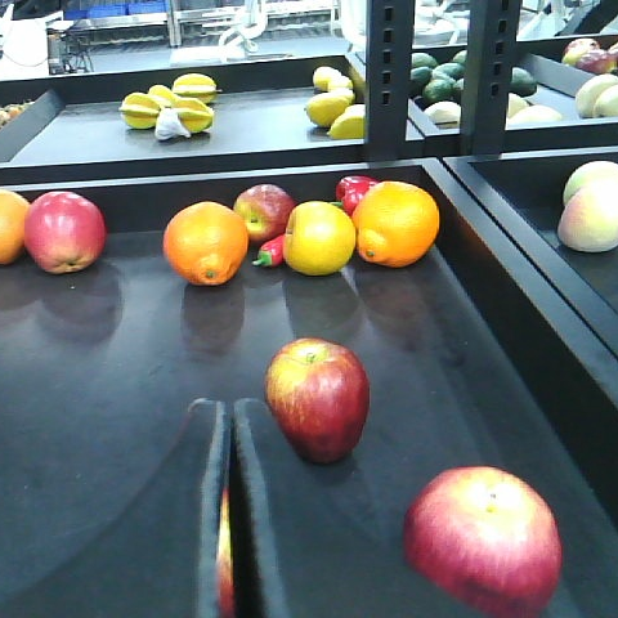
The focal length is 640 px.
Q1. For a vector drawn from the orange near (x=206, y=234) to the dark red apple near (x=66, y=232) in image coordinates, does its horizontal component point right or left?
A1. left

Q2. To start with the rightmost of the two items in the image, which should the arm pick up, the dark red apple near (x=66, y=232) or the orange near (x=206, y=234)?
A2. the orange

